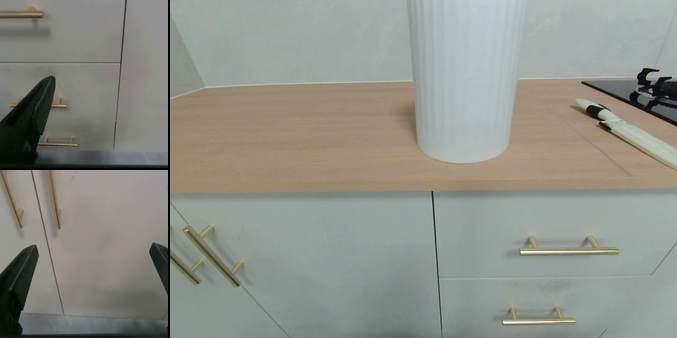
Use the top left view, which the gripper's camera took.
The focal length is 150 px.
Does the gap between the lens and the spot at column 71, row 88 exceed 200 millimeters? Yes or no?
yes
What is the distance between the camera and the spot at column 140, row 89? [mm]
403 millimeters
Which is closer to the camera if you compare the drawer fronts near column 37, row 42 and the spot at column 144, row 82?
the drawer fronts near column 37, row 42
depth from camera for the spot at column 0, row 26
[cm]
30.5 centimeters
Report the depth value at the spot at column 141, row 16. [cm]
26.5 centimeters
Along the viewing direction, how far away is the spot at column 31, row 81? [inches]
16.2 inches
